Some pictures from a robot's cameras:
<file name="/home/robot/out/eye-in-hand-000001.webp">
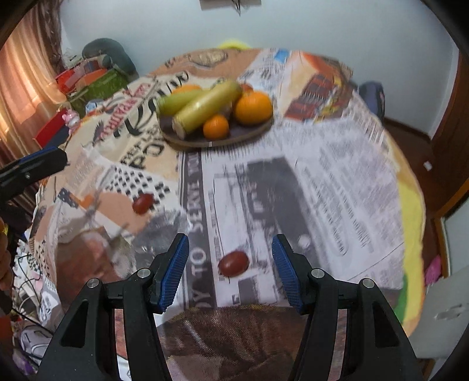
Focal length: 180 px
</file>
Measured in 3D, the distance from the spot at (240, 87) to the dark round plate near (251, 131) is 6.9 cm.
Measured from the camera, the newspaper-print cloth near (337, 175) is 20.2 cm away.
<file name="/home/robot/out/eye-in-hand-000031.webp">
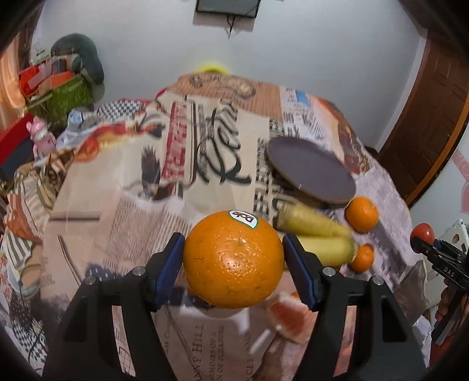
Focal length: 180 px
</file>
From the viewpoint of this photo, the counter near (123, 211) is 20.7 cm away.
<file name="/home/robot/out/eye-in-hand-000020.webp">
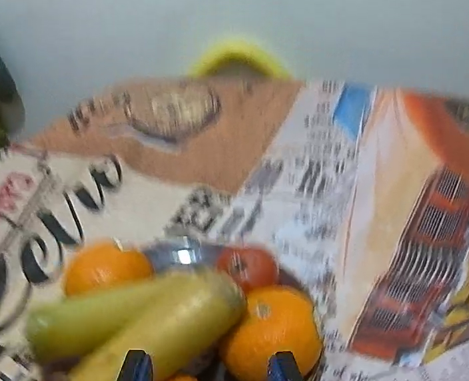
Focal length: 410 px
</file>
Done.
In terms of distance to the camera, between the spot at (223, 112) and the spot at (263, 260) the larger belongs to the spot at (223, 112).
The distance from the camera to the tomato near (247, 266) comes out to 27.2 cm.
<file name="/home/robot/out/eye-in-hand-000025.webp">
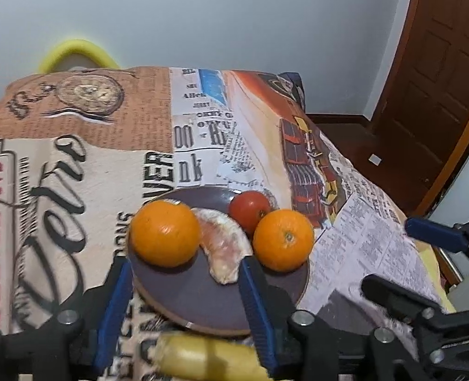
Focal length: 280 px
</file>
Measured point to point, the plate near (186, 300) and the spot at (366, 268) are 23.1 cm apart.
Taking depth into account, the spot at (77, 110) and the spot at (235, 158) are 26.5 cm apart.
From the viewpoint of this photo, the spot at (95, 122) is 40.6 cm away.
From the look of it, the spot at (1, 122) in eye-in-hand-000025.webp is 33.4 cm from the camera.
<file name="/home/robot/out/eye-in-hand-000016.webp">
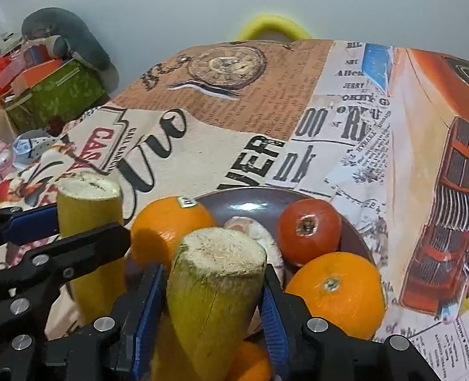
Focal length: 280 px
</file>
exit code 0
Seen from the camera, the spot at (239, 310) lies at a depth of 9.3 cm.
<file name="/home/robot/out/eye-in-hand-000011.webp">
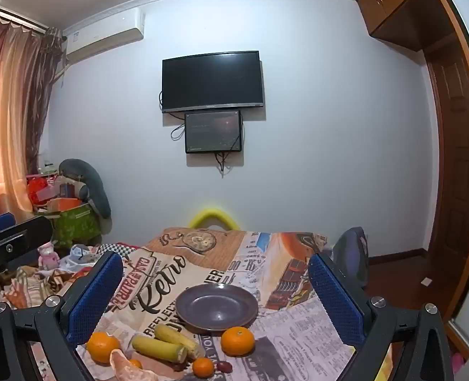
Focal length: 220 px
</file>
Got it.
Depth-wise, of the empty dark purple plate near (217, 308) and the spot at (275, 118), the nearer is the empty dark purple plate near (217, 308).
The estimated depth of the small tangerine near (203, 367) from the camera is 27.0 cm.
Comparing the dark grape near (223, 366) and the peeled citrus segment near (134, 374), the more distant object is the dark grape.
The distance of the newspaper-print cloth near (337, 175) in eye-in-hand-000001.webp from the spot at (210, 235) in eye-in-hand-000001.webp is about 17.2 cm.
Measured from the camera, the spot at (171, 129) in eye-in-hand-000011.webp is 155.4 cm away.
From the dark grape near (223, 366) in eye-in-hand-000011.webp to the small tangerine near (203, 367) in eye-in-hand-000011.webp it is 4.0 cm.
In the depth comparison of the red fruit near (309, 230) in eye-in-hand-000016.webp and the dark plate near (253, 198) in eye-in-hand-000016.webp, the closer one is the red fruit.
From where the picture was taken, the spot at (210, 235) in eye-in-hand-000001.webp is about 17.6 cm away.
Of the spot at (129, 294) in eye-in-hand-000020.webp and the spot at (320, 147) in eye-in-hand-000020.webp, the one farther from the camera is the spot at (320, 147) in eye-in-hand-000020.webp.
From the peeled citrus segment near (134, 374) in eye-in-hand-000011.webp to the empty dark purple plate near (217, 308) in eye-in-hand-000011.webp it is 27.7 cm.
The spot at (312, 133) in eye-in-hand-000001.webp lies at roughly 24.7 cm from the camera.
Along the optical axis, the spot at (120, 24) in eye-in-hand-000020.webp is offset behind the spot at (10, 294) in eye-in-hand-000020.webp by 97.9 cm.
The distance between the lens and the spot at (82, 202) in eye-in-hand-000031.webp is 18.9 cm.
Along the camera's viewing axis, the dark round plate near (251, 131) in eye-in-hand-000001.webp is 25.2 cm out.
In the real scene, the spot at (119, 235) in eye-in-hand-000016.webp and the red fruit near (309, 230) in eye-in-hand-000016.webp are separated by 11.6 cm, point to point.
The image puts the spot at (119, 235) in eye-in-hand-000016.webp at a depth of 12.2 cm.
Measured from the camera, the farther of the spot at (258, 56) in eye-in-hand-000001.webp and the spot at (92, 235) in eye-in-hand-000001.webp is the spot at (258, 56) in eye-in-hand-000001.webp.
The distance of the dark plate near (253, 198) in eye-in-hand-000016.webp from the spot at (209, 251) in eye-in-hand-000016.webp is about 15.1 cm.
